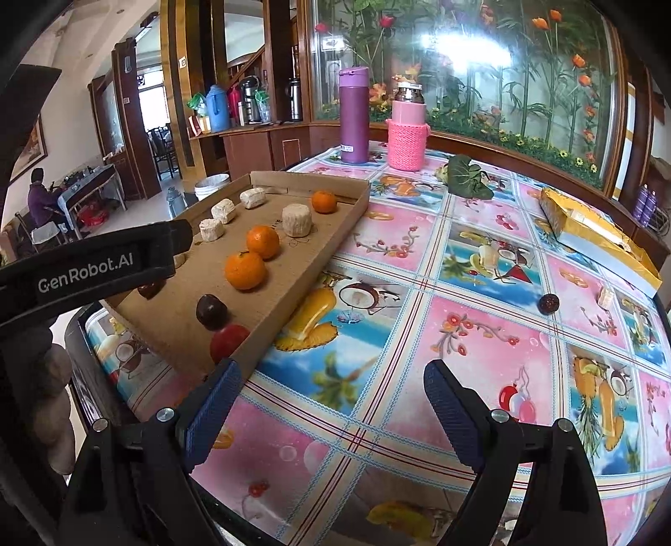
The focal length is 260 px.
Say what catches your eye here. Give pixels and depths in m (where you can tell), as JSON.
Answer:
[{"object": "pink knit-covered jar", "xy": [405, 130], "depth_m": 0.406}, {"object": "gold box", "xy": [595, 234]}, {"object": "purple flask", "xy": [355, 115], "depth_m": 0.437}, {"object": "shallow cardboard tray", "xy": [318, 261], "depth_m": 0.210}, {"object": "dark fruit", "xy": [548, 303], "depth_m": 0.180}]

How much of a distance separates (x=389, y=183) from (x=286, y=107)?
4.641 ft

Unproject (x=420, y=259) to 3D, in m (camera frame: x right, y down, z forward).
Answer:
(0.091, -0.031, 0.253)

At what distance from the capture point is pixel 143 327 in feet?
0.627

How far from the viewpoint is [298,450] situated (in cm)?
12.6

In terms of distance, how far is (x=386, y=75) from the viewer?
3.211ft

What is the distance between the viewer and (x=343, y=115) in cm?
44.9

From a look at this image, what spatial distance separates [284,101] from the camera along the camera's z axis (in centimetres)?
130.9

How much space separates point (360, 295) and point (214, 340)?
0.399 ft

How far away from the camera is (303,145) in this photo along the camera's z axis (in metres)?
1.394

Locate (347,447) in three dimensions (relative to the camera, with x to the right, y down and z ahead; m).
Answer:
(0.009, 0.089, 0.126)

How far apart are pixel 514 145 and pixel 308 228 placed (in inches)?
52.02

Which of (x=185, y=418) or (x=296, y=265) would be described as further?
(x=296, y=265)

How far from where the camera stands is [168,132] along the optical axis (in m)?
3.039

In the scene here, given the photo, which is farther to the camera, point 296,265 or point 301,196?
point 301,196

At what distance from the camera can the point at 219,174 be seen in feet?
6.252

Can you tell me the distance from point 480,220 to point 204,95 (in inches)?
83.88

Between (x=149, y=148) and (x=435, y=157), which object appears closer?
(x=435, y=157)
